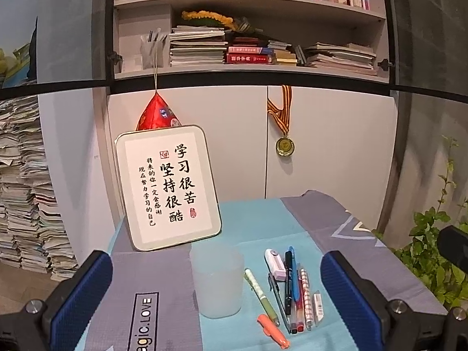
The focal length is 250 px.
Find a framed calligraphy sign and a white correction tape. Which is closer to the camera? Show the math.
Framed calligraphy sign: pixel (166, 187), depth ≈ 50.0 cm
White correction tape: pixel (275, 262), depth ≈ 41.5 cm
Compare the depths: 41.5 < 50.0
Answer: white correction tape
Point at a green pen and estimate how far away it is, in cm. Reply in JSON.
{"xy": [261, 296], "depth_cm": 35.7}
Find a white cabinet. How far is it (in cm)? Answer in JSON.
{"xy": [332, 143], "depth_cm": 80.7}
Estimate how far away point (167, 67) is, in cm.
72.8
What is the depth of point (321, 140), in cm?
80.3
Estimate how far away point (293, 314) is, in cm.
31.9
